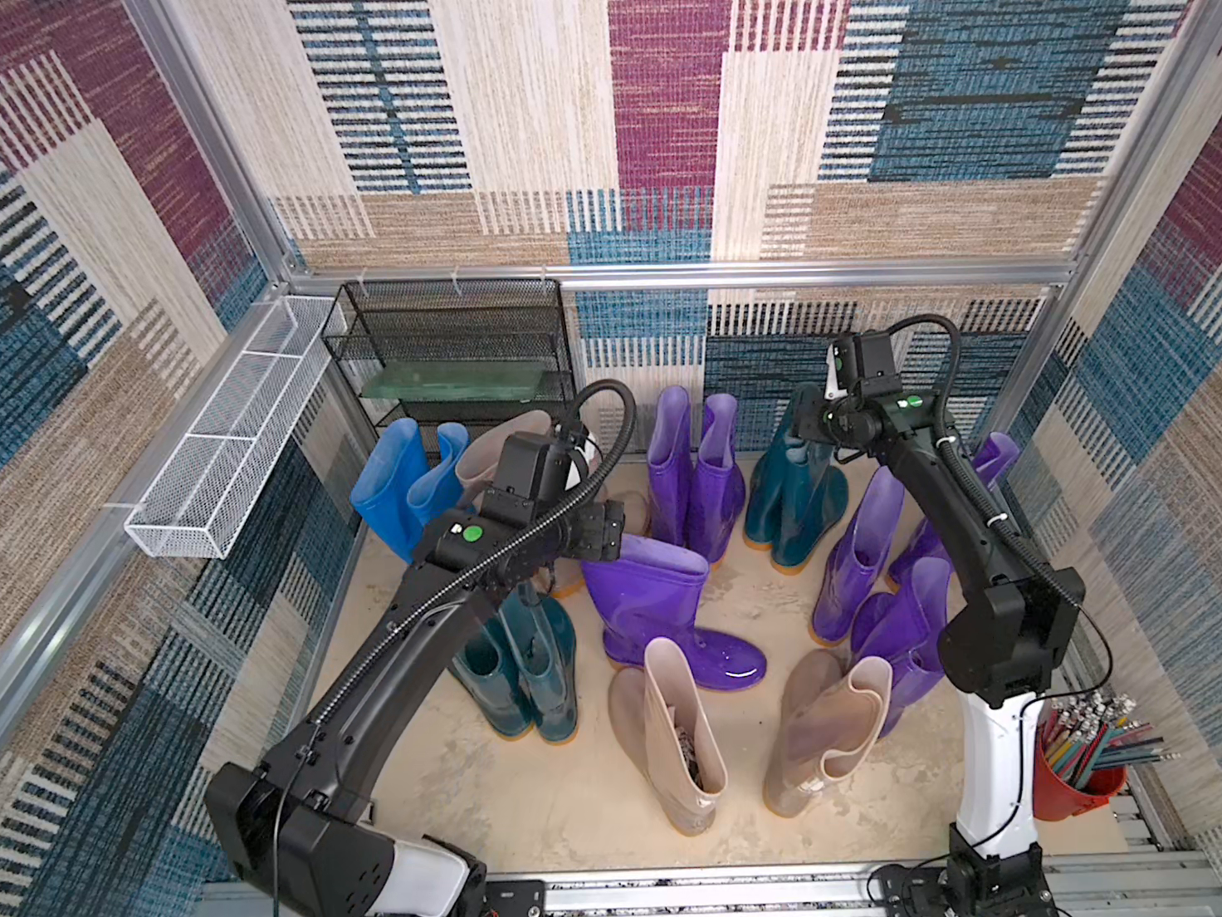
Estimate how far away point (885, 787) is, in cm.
84.2
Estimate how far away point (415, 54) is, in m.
0.741
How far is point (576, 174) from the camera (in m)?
0.854
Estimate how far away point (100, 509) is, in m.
0.641
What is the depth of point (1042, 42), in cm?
74.9
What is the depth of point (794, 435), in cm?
83.9
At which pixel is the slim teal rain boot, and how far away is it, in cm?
(491, 674), 66.3 cm
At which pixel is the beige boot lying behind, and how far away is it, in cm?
(849, 706), 65.3 cm
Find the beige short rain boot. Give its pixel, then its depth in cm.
(657, 703), 63.9 cm
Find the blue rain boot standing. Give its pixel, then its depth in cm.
(392, 469), 84.4 cm
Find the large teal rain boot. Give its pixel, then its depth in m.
(548, 670), 0.663 m
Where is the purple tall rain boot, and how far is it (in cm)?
(670, 468), 86.4 cm
